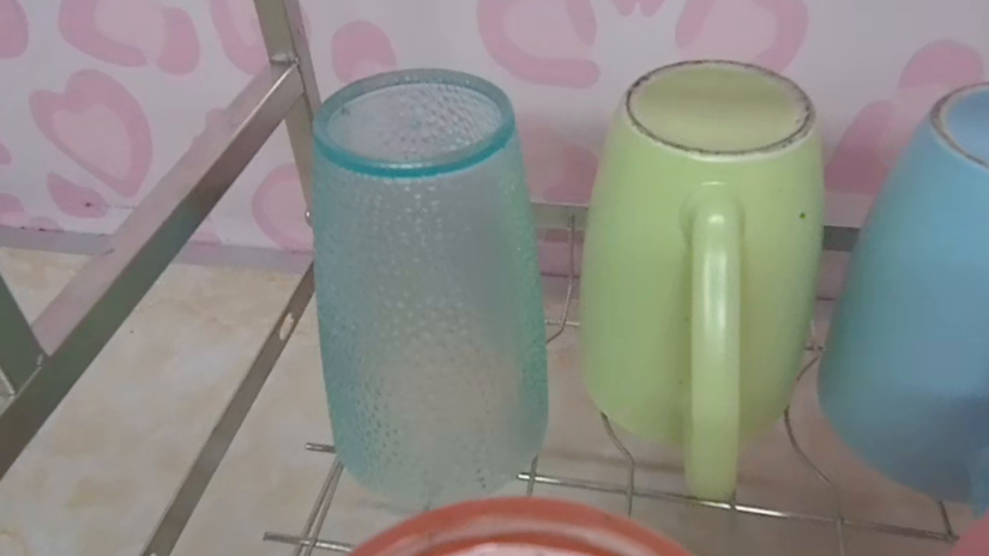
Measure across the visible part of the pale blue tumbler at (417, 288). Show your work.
True size ≈ 6.7 cm
Opposite edges: (316, 295), (540, 281)
Apparent size = sqrt((540 - 316)^2 + (295 - 281)^2) = 224 px
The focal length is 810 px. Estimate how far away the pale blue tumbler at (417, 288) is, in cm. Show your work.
Depth = focal length * true size / apparent size = 810 * 6.7 / 224 = 24.2 cm
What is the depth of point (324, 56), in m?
0.410
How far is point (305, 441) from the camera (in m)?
0.362
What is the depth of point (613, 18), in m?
0.370
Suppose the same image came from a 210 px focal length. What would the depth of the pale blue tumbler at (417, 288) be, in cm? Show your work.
Depth = focal length * true size / apparent size = 210 * 6.7 / 224 = 6.3 cm
